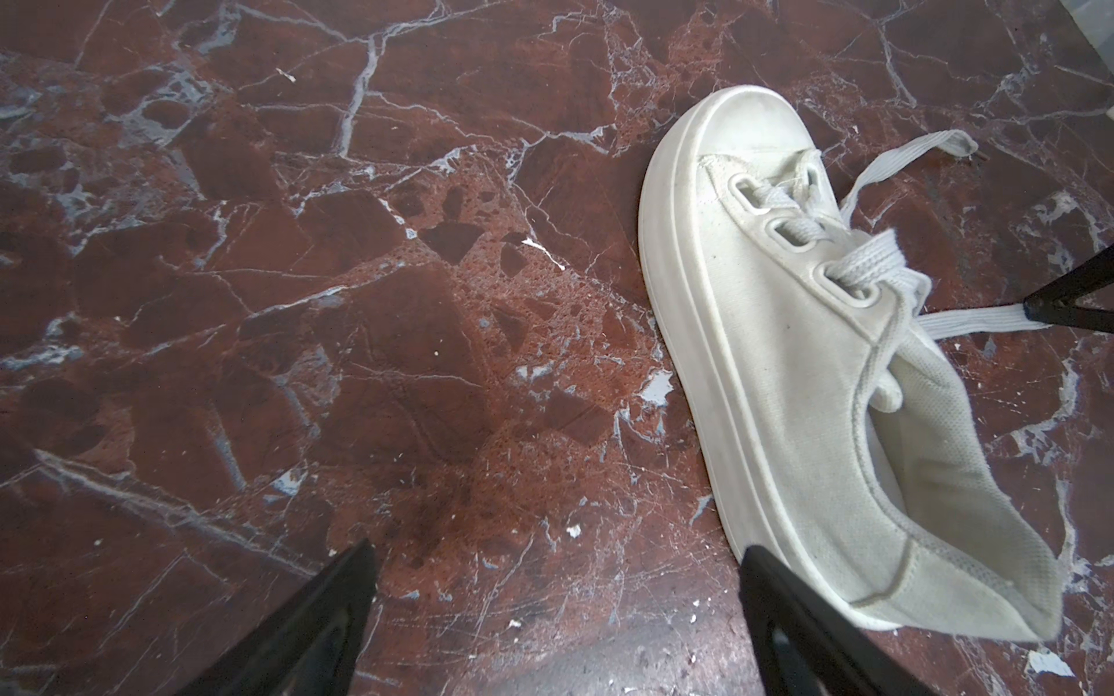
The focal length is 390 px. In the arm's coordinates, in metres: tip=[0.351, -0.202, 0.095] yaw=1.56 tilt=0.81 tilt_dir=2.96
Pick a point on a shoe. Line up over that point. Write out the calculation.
Shoe: at (814, 361)
Spot straight below the gripper: (516, 534)
Gap right in the picture ≈ 0.110 m
Gap up in the picture ≈ 0.062 m
Picture right, in the arm's axes = (cos(yaw), sin(yaw)) = (cos(1.56), sin(1.56)) = (0.011, 1.000)
Picture up, in the arm's axes = (-sin(yaw), cos(yaw)) = (-1.000, 0.011)
Move = gap right * picture right + gap up * picture up = 0.110 * (0.011, 1.000) + 0.062 * (-1.000, 0.011) = (-0.061, 0.111) m
New position = tip + move = (0.351, -0.202) + (-0.061, 0.111) = (0.290, -0.091) m
Length of the move = sqrt((-0.061)^2 + 0.111^2) = 0.127 m
Already lined up (within 0.02 m)? 0.127 >= 0.02, so no
